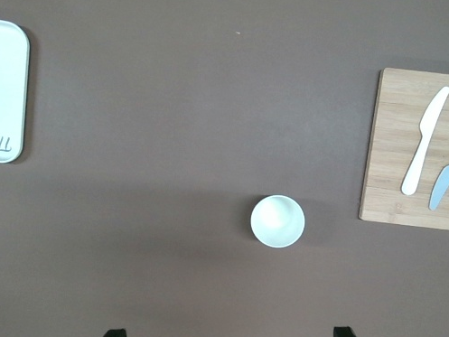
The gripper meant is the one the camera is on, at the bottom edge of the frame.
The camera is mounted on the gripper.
Measured along the approach axis, the fingertips are short of the cup by 40.4 centimetres.
The sideways correction needed to align the end effector with the cup is 5.6 centimetres right.
